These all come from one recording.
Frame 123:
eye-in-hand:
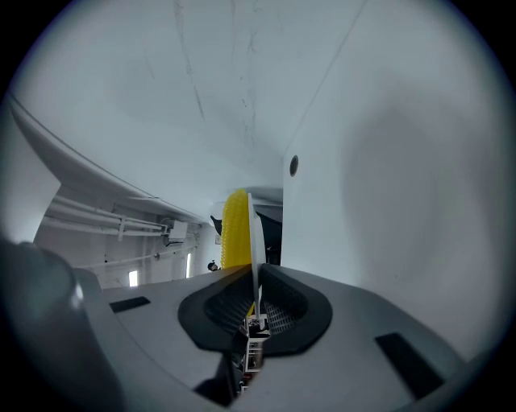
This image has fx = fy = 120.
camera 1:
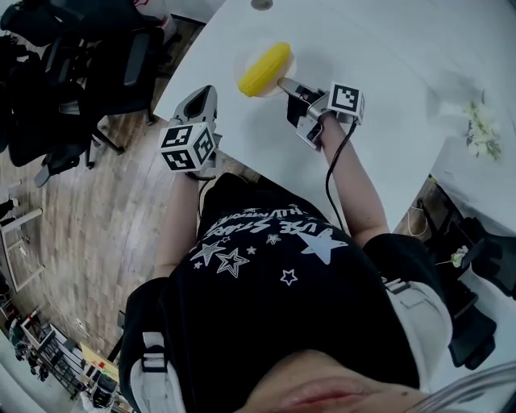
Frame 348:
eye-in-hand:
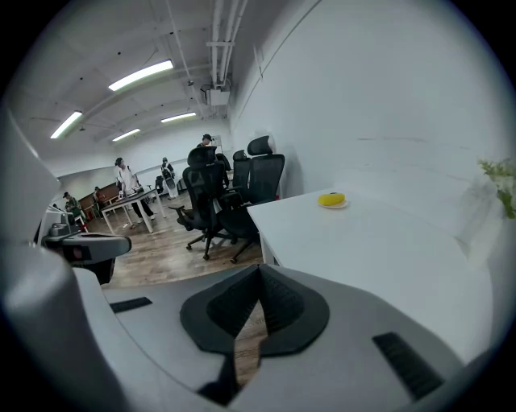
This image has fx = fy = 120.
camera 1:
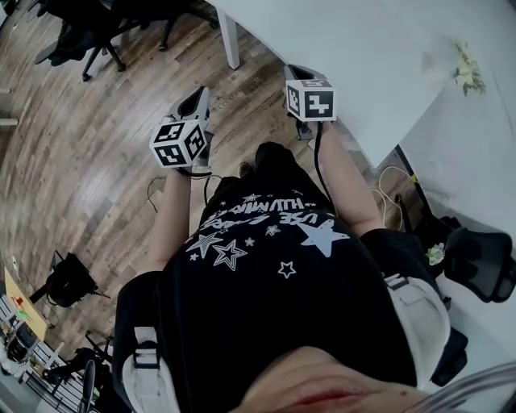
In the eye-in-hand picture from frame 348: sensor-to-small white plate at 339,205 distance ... 50.6cm
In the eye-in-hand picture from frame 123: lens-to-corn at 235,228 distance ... 12.9cm
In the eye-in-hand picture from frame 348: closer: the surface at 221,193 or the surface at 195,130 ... the surface at 221,193
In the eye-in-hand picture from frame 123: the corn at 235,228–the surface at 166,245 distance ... 399.3cm
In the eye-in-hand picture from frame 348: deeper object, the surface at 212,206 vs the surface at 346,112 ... the surface at 212,206
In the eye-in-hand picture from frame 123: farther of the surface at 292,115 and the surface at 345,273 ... the surface at 292,115
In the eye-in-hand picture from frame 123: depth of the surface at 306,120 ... 28.6cm
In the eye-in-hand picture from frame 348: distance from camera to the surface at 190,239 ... 177.3cm
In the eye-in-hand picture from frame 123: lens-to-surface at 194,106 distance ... 27.9cm
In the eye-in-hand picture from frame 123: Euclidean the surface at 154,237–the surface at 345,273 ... 415.7cm
